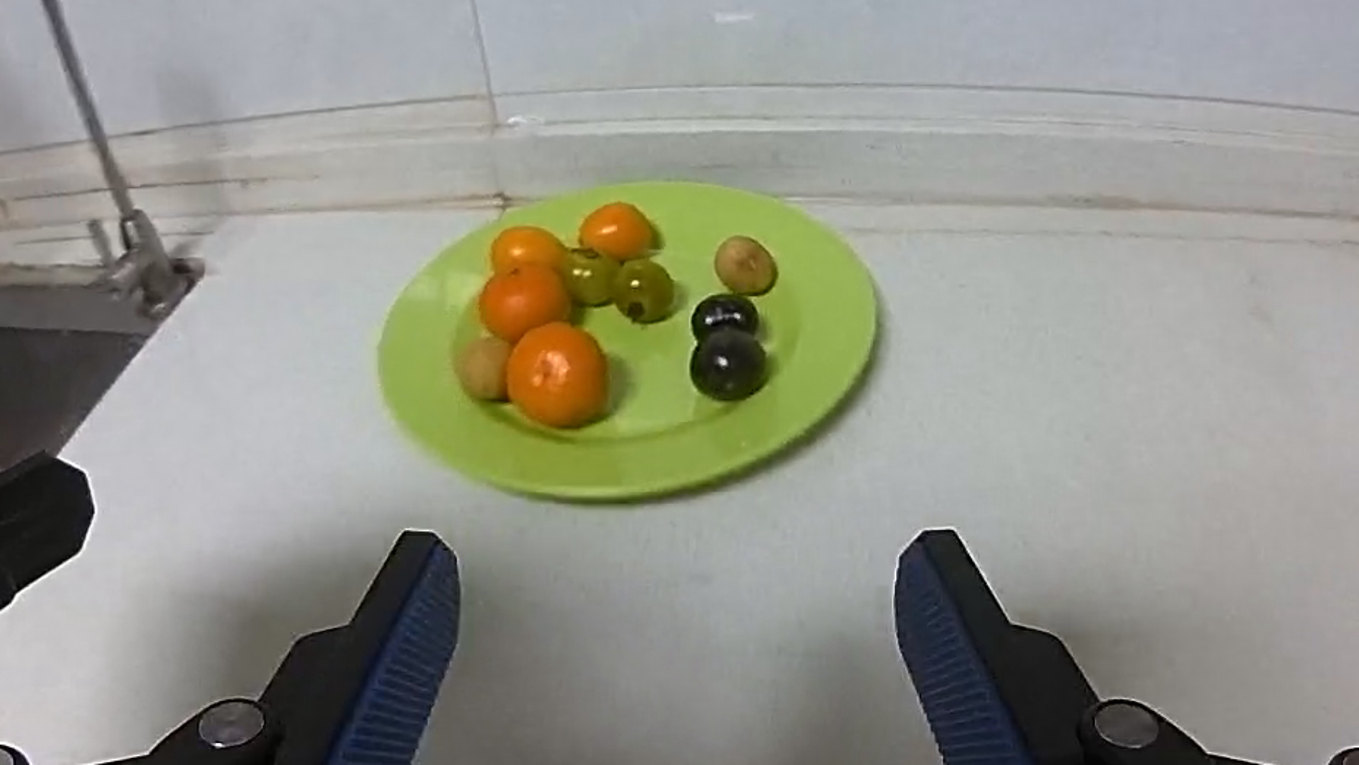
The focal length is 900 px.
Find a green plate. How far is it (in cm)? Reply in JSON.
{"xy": [660, 437], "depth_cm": 33.9}
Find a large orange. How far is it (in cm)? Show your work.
Location: (555, 364)
Opposite edges: (557, 323), (557, 428)
Span in the image = 428 - 323 = 105 px
Physical span: about 4.0 cm
Depth = focal length * physical span / span in the image = 900 * 4.0 / 105 = 34.3 cm
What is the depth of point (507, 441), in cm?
34.0
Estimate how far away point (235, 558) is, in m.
0.31
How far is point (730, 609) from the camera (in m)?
0.28
